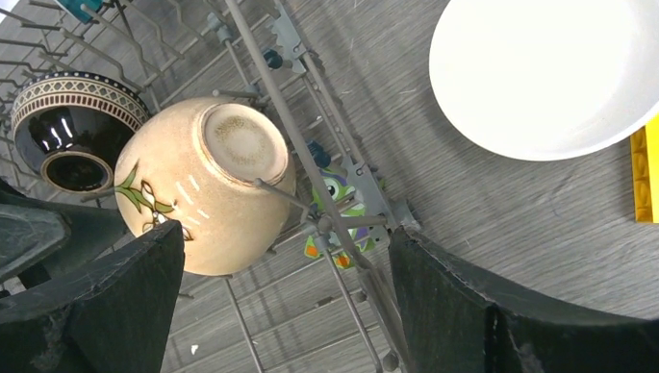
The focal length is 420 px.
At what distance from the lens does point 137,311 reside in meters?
0.10

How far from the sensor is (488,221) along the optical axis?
0.28 m

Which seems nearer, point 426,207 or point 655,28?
point 655,28

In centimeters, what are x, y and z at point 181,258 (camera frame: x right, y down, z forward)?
(-5.3, 2.5, 14.4)

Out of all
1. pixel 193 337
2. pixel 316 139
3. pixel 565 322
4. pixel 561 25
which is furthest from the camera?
pixel 193 337

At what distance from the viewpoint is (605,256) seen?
25.6 cm

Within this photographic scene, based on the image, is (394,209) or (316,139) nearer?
(394,209)

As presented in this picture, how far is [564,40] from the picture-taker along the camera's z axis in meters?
0.23

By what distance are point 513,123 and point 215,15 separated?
234mm

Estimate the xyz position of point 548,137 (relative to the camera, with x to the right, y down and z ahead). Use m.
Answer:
(0.111, -0.025, 0.220)

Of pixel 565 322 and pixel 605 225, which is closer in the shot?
pixel 565 322

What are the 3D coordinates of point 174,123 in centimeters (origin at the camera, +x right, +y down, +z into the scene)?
(-8.7, -3.5, 22.6)

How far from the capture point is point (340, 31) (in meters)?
0.33

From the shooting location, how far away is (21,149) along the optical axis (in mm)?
307

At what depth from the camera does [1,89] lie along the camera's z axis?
0.52 metres

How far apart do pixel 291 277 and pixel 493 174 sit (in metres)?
0.17

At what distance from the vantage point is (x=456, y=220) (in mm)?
289

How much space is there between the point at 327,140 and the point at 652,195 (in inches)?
7.88

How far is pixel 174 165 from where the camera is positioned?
216 millimetres

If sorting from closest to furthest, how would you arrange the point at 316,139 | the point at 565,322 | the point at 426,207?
the point at 565,322 < the point at 426,207 < the point at 316,139

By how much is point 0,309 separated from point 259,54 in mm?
134

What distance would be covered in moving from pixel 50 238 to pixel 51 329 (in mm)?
129

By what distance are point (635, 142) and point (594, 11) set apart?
0.251ft
